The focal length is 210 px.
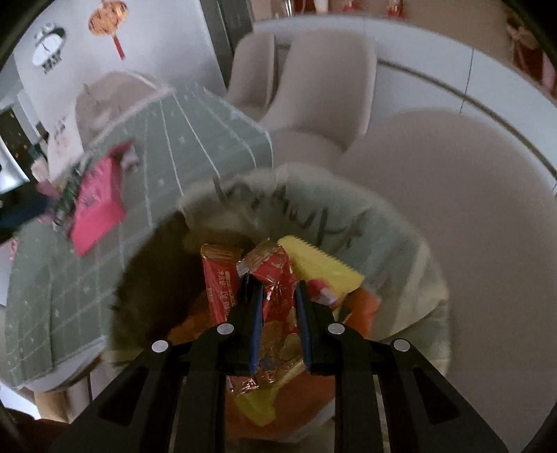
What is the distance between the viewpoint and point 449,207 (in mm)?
108

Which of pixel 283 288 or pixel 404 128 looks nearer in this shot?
pixel 283 288

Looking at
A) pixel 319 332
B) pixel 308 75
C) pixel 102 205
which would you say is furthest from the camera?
pixel 308 75

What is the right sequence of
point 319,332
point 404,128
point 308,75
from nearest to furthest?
1. point 319,332
2. point 404,128
3. point 308,75

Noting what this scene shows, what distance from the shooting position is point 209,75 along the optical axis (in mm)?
1628

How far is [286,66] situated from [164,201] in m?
0.778

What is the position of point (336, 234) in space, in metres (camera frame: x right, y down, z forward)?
(0.042, 0.000, 0.152)

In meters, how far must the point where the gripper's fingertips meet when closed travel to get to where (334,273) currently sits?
0.036

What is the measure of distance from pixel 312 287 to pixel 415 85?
800mm

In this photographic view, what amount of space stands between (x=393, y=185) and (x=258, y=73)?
1.032 m

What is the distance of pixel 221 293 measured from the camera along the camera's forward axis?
4.23 inches

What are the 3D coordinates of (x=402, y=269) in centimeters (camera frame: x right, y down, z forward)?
(8.2, 2.3, 12.5)

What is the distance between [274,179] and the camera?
158 mm

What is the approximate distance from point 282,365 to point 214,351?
4.8cm

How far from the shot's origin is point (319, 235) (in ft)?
0.526

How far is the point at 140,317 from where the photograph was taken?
11.1 cm

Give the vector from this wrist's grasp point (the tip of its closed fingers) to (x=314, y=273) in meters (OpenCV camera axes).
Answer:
(0.021, -0.013, 0.001)

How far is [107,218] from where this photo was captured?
0.214 meters

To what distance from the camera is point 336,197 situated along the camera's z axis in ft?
0.493

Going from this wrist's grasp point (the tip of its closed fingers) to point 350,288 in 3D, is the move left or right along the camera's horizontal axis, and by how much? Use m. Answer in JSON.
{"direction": "right", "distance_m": 0.043}

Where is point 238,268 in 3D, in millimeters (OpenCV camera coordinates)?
(-22, 19, 116)

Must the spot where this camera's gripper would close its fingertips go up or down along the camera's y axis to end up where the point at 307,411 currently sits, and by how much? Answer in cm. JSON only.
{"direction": "down", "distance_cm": 7.5}

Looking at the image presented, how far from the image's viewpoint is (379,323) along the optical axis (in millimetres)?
126

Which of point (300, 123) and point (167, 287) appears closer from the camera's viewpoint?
point (167, 287)

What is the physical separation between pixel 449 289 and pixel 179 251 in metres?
0.189

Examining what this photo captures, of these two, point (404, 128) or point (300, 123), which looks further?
point (300, 123)

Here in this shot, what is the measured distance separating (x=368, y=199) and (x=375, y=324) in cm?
9.0
